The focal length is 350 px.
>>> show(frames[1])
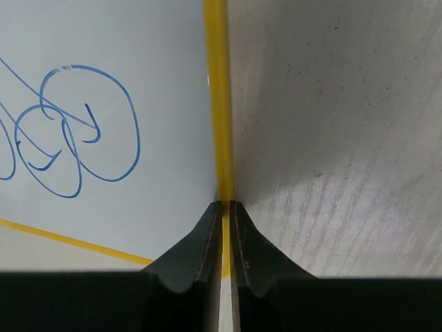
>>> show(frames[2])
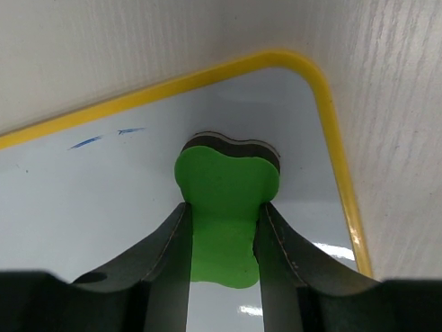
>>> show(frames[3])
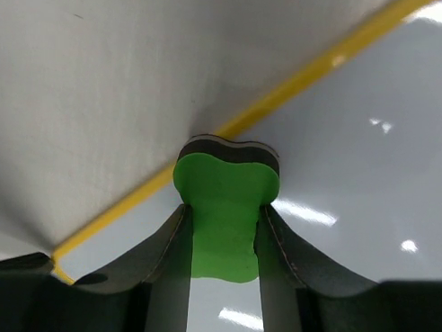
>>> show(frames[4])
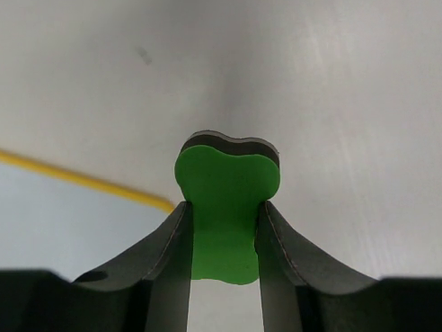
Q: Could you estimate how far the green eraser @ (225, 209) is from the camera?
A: 0.142 m.
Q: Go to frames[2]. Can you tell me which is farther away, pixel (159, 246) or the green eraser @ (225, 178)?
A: The green eraser @ (225, 178).
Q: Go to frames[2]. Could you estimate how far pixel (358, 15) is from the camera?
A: 0.115 m.
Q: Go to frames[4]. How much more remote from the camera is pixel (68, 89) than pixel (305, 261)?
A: 0.135 m.
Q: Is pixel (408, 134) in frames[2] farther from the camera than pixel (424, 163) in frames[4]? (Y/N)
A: N.
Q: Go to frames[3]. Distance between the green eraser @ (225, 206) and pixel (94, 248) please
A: 0.105 m.
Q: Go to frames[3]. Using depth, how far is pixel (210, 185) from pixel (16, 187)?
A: 0.115 m.
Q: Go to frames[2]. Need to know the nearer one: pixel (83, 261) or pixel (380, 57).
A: Pixel (380, 57).
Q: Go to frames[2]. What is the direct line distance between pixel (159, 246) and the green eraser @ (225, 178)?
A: 0.048 m.
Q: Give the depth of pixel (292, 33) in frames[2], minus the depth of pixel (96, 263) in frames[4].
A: -0.148 m.
